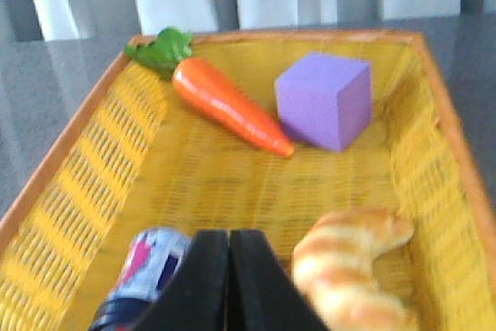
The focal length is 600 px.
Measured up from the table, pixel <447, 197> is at 2 in.
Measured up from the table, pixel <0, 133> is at 0 in.
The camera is 12 in above the table.
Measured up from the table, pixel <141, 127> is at 1 in.
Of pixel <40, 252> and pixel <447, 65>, pixel <447, 65> is lower.
